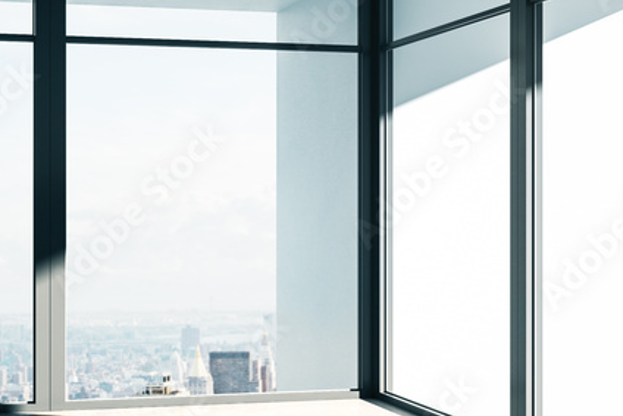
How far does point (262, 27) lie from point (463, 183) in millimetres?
1890

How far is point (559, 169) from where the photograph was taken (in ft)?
20.7

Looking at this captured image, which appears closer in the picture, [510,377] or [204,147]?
[510,377]

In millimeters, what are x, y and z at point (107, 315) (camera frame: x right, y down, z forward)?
(-1384, 729, 7977)

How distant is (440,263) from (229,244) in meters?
1.47

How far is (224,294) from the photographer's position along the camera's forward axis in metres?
8.18

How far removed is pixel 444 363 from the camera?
7.72m

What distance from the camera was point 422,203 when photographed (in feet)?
26.5

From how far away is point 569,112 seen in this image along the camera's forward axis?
247 inches

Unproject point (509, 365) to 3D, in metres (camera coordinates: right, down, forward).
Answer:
(1.11, 0.88, 6.67)

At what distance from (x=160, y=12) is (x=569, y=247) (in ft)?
11.2

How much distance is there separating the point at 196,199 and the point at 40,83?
1314 millimetres

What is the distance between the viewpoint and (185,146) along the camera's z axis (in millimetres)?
8117

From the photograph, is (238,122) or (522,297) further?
(238,122)

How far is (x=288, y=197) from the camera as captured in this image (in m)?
8.47

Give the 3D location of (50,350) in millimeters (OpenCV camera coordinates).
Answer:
(-1747, 954, 7849)

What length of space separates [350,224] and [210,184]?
3.71ft

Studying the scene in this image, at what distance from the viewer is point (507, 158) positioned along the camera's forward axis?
6.92 m

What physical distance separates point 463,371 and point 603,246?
169cm

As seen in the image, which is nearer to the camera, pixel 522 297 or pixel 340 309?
pixel 522 297

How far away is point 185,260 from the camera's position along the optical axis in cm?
808
